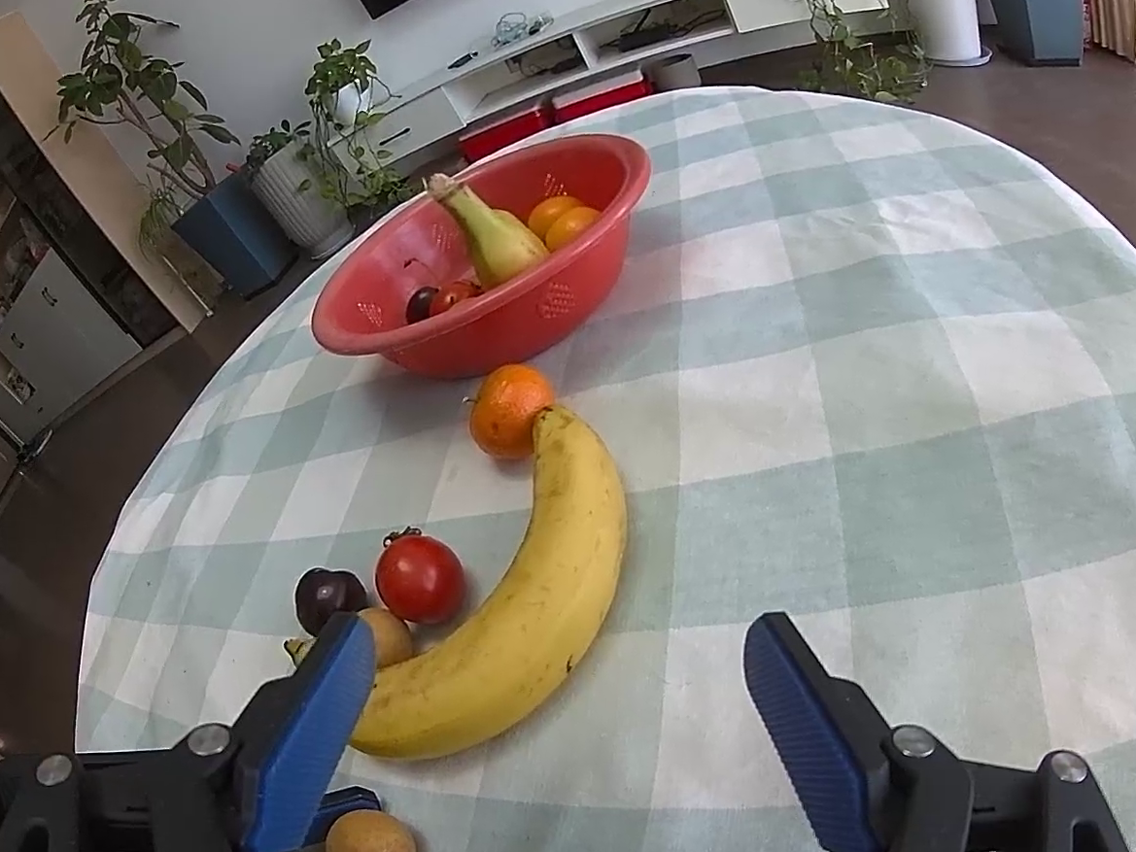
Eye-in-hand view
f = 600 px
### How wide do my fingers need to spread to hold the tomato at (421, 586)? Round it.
3 centimetres

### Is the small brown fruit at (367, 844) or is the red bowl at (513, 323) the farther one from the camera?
The red bowl

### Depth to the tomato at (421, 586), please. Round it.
19 centimetres

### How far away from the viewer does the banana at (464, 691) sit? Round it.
15 centimetres

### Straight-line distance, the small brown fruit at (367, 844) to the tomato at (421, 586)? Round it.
9 centimetres

